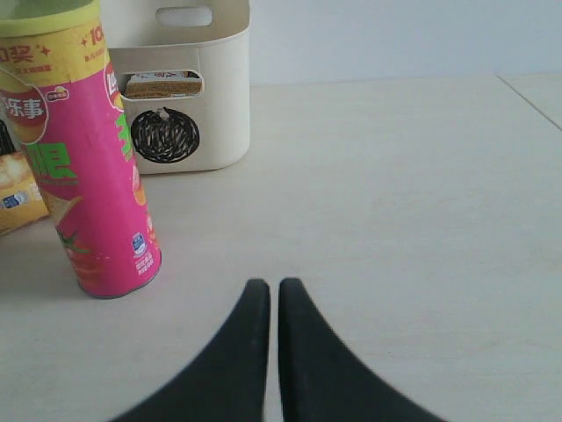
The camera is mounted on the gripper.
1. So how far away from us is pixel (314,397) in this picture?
Approximately 0.065 meters.
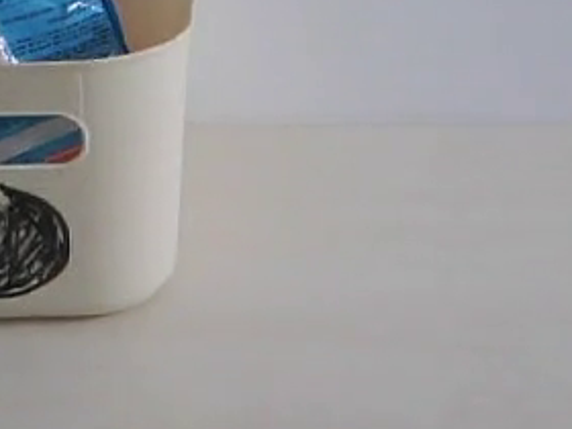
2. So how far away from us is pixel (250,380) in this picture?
Approximately 0.457 meters.
